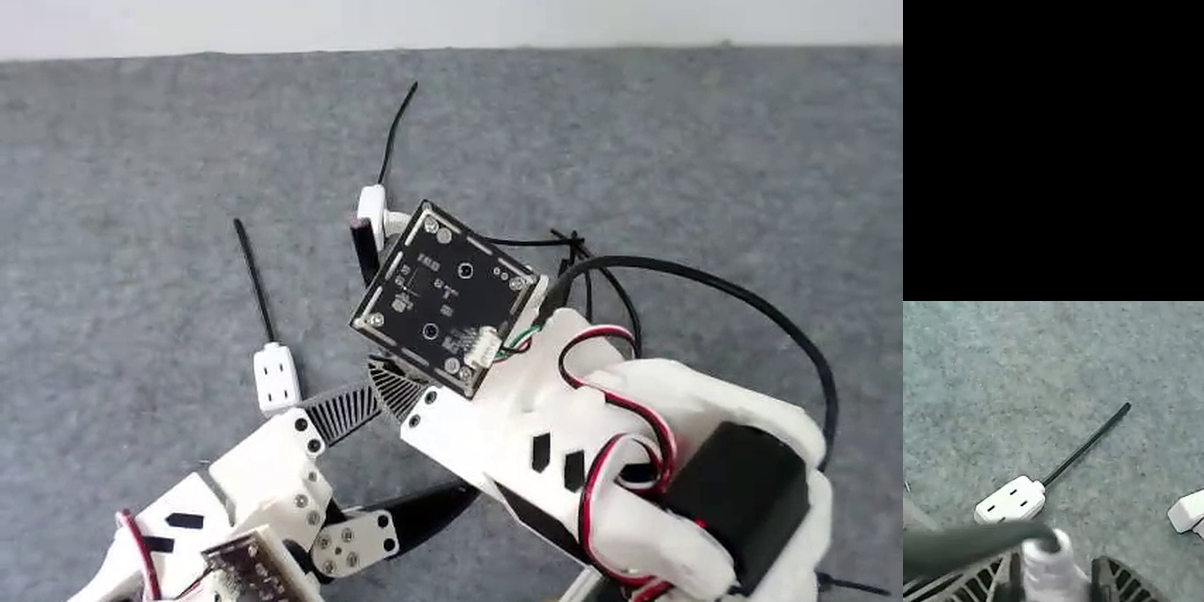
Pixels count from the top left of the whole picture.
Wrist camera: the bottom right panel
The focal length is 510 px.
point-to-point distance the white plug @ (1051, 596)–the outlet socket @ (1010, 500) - 250 millimetres.
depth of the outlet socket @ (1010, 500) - 374 millimetres.
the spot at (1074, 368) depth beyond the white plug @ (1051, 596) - 341 millimetres.
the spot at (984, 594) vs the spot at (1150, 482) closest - The spot at (984, 594).
